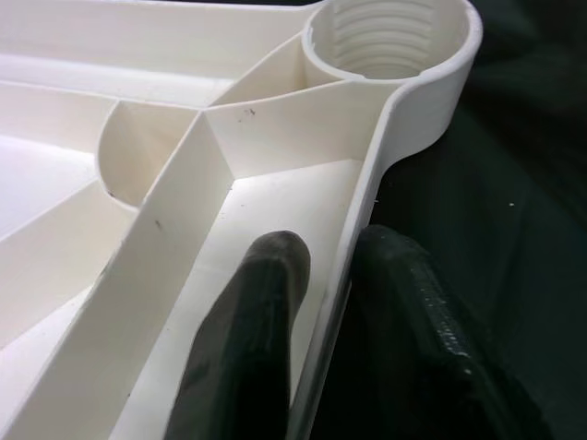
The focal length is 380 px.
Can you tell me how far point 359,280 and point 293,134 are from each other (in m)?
0.07

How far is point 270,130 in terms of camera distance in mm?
136

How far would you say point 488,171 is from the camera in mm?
137

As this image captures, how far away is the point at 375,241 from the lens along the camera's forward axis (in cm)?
8.2

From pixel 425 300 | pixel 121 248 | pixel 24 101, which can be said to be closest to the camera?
pixel 425 300

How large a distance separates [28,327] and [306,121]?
0.12 m

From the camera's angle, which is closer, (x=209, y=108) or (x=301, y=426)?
(x=301, y=426)

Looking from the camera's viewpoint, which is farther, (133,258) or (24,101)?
(24,101)

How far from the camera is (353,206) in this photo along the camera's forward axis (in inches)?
3.58

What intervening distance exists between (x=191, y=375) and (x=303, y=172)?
0.332ft

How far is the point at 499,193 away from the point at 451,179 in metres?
0.02

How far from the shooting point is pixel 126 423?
111mm

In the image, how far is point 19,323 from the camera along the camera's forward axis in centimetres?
13.0

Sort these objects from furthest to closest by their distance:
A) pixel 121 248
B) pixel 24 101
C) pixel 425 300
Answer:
pixel 24 101 → pixel 121 248 → pixel 425 300

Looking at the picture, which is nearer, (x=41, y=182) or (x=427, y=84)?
(x=427, y=84)

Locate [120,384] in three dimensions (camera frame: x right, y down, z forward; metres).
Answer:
(-0.052, 0.049, 0.112)

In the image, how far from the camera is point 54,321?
5.29 inches

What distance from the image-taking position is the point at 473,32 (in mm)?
120

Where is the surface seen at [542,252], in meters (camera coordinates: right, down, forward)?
(0.078, 0.010, 0.117)

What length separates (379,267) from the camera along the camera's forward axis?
0.244ft

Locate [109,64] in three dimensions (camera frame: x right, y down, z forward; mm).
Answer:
(-104, -88, 210)

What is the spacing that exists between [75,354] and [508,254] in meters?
0.13

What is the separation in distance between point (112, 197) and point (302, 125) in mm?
70
